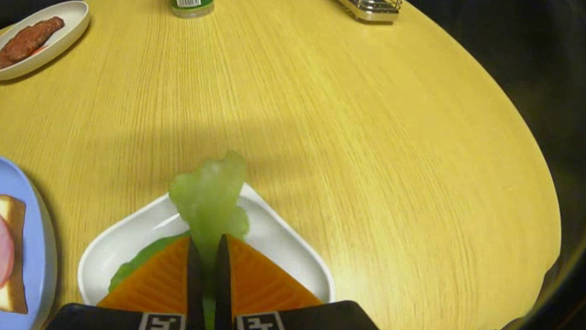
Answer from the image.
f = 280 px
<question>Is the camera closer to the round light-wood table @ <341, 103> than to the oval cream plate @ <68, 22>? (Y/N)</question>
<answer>Y.</answer>
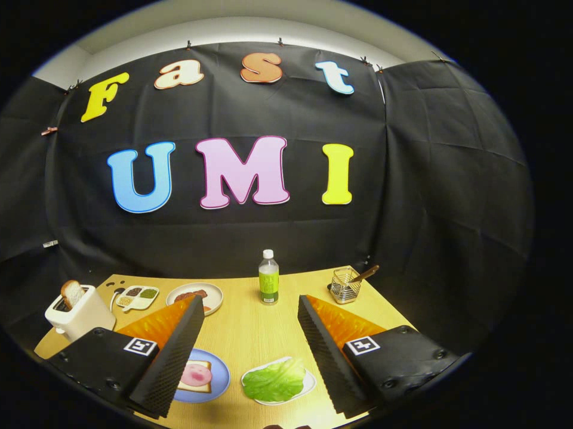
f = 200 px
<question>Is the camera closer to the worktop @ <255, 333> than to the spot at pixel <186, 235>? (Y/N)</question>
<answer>Y.</answer>
